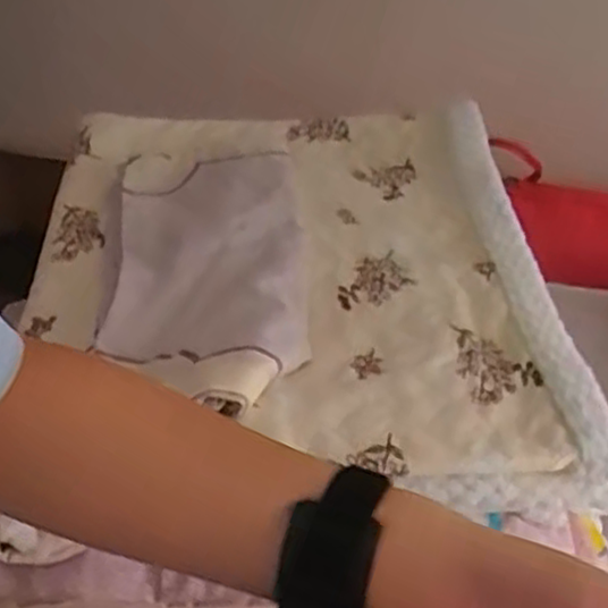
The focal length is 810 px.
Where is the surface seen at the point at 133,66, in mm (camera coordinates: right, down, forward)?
(-243, -339, 1140)

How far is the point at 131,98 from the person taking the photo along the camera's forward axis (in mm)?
1196

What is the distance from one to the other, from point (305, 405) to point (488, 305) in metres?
0.186

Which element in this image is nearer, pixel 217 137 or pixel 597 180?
pixel 217 137

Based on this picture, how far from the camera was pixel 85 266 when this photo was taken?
0.734 metres

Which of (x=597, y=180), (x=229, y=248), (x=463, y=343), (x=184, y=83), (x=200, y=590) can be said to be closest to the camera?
(x=200, y=590)

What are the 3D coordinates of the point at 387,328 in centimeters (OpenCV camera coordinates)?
(6.4, 1.9, 63.4)

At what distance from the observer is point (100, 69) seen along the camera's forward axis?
1182 millimetres

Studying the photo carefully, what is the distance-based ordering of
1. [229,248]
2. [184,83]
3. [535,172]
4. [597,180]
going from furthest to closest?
[597,180]
[535,172]
[184,83]
[229,248]

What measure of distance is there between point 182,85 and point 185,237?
1.626ft

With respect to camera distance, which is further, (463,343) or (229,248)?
(229,248)

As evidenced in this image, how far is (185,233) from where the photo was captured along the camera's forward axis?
0.700 meters

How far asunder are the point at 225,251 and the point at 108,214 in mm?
165

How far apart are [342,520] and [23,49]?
1.125m

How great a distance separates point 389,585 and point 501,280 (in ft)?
1.311

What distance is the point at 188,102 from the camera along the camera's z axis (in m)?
1.150

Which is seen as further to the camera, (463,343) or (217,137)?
(217,137)

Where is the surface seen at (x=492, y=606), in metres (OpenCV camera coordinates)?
(0.070, 0.111, 0.307)

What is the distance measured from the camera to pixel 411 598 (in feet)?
1.041

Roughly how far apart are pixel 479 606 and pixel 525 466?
0.237m

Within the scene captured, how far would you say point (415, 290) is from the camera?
65.8cm

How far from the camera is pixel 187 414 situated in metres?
0.360

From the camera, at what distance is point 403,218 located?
780 mm
